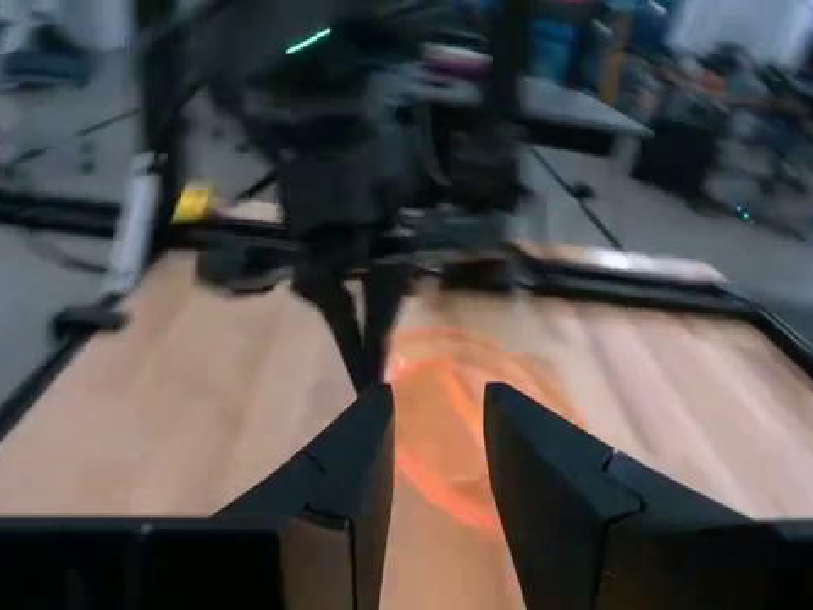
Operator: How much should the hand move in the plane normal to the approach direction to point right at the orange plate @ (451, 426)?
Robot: 3.4 centimetres right / 19.0 centimetres down
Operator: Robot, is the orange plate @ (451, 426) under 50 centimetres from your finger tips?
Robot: Yep
